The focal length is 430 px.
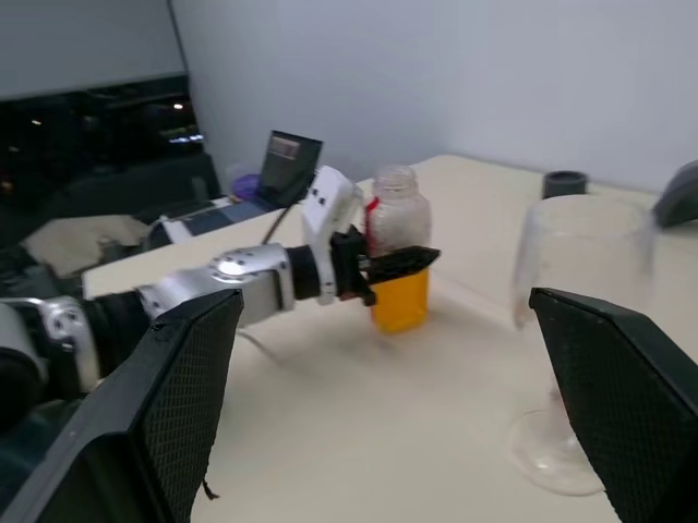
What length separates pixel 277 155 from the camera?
100.6cm

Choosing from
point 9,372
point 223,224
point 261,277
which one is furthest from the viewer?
point 223,224

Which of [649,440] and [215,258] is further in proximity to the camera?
[215,258]

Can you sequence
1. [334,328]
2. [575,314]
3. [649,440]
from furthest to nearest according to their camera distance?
[334,328] → [575,314] → [649,440]

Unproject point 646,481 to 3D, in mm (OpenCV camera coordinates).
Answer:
(46, 33, 65)

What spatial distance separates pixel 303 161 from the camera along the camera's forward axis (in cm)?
94.7

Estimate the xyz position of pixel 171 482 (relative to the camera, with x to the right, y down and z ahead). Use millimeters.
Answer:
(-27, 32, 63)

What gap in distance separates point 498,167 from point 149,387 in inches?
33.25

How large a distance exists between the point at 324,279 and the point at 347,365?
92mm

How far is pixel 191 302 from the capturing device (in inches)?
3.42

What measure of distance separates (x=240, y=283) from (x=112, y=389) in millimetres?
274

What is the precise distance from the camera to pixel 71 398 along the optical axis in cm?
27.9

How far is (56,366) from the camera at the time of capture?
0.891 feet

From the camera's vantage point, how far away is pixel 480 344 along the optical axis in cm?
39.4

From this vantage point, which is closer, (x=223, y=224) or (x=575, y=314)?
(x=575, y=314)

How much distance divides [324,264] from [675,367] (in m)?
0.297

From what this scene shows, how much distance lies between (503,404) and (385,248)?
0.158 meters

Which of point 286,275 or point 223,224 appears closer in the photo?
point 286,275

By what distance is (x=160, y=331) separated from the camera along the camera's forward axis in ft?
0.241

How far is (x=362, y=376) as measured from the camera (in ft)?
1.250

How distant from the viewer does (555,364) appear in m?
0.093

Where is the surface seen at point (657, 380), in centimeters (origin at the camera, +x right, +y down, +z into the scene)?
(4.6, 1.7, 6.3)

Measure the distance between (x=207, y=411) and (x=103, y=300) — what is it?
274 millimetres
